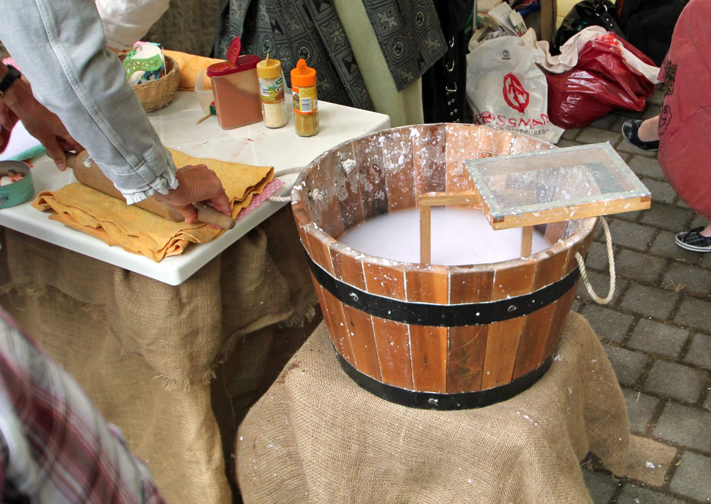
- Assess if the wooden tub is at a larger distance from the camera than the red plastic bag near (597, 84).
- No.
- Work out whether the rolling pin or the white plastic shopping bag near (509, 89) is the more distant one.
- The white plastic shopping bag.
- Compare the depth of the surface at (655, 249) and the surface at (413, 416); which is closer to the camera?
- The surface at (413, 416).
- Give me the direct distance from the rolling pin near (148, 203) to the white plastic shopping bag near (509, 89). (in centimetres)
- 205 cm.
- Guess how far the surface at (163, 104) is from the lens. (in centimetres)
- 223 cm.
